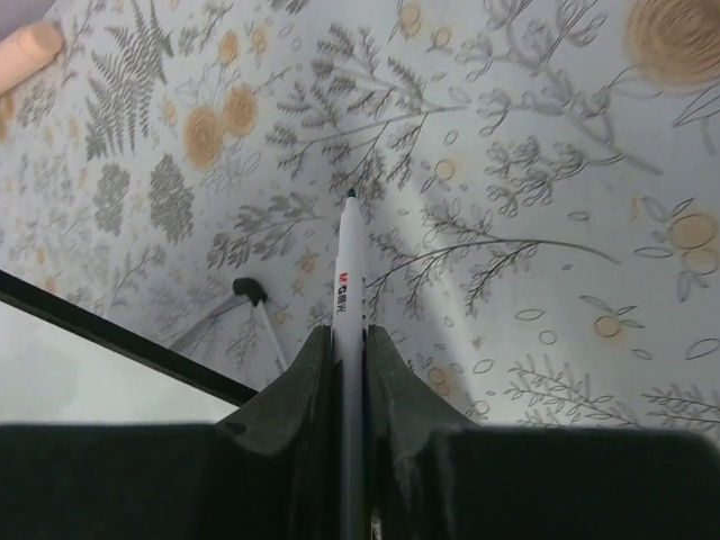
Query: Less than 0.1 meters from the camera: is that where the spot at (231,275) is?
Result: Nope
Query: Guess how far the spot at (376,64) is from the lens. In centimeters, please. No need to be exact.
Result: 23 centimeters
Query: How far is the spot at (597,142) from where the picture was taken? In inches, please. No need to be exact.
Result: 7 inches
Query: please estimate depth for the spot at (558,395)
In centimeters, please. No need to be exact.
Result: 19 centimeters
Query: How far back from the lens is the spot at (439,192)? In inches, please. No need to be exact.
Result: 8 inches
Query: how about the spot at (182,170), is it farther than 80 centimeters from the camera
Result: Nope
